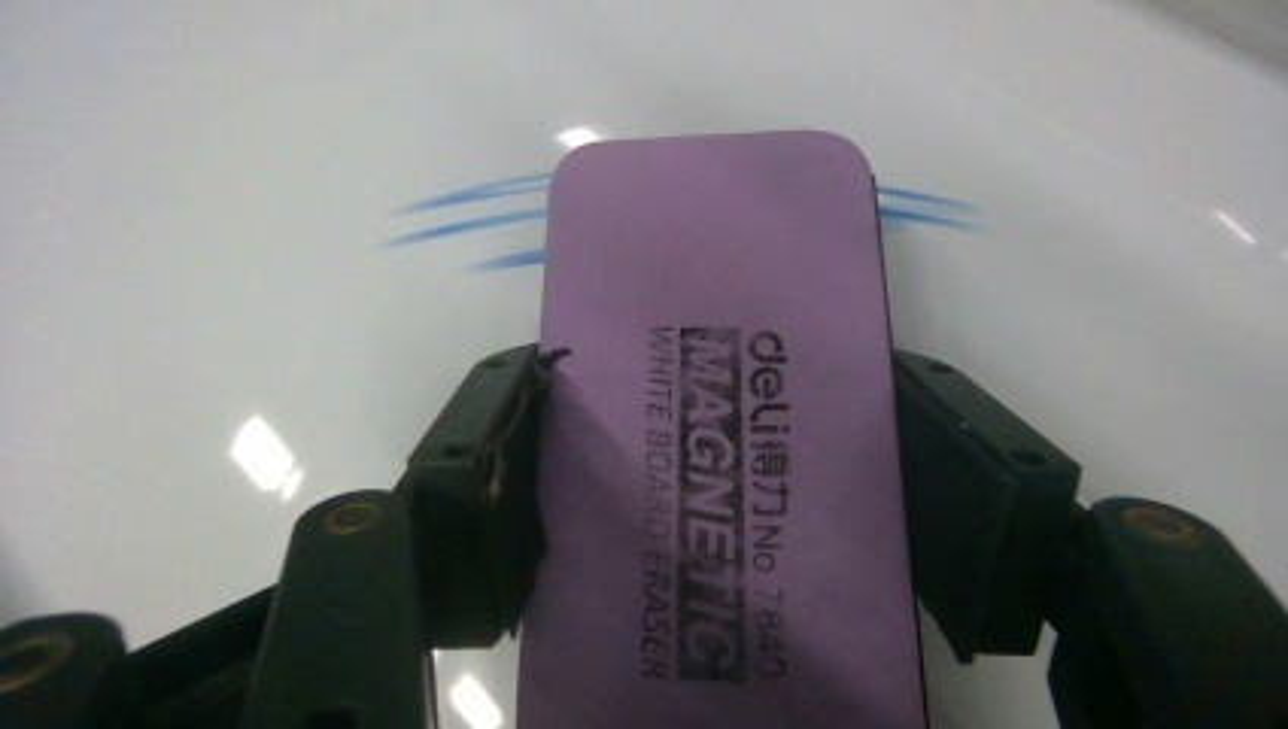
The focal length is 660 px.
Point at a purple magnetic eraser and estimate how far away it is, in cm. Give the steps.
Position in the image: (721, 615)
Edges: (542, 429), (894, 429)
Span in pixels = 894 - 542 = 352 px
Physical span ~ 4.5 cm
Distance from the camera = focal length * physical span / span in pixels = 660 * 4.5 / 352 = 8.4 cm
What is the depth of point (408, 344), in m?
0.13
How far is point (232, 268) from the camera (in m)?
0.14
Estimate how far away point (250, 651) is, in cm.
6.2
